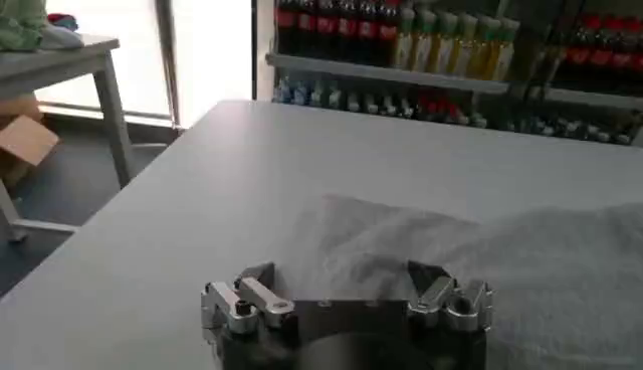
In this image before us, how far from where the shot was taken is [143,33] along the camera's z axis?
180.6cm

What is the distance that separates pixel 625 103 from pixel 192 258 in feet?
5.079

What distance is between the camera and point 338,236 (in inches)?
10.21

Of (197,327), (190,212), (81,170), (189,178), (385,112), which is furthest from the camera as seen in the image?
(81,170)

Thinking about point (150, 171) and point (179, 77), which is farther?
point (179, 77)

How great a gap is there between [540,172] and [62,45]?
35.77 inches

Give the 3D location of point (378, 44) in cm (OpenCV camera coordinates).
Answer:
(20.6, -49.9, 117.2)

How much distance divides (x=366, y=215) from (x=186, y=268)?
14.6 cm

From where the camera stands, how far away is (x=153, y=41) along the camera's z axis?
1.821m

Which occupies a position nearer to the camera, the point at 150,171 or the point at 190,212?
the point at 190,212

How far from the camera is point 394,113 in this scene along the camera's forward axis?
1.267 meters

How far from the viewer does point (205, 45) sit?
5.896 feet

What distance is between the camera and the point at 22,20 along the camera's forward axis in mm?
676

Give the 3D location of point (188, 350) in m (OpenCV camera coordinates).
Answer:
(-0.070, 0.088, 0.176)

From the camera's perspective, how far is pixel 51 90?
2024 millimetres

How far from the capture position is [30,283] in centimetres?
20.0

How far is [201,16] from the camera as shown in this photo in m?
1.726

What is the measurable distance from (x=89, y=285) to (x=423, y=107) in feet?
4.147

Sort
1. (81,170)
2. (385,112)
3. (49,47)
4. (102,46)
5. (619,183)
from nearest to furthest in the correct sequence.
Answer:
(619,183)
(49,47)
(102,46)
(385,112)
(81,170)

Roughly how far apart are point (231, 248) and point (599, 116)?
1.754 metres

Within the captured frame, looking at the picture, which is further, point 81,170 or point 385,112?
point 81,170

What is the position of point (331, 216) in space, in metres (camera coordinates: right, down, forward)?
(0.009, 0.026, 0.277)
